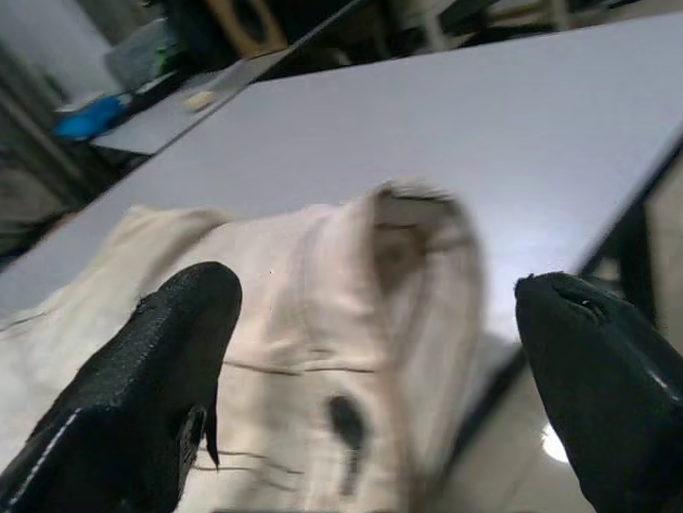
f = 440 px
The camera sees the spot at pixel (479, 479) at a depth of 16.2 cm.
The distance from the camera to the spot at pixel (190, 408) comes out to 7.2 cm.
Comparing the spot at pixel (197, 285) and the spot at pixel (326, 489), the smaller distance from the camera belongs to the spot at pixel (197, 285).
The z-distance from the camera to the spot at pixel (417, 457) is 13.8 cm.
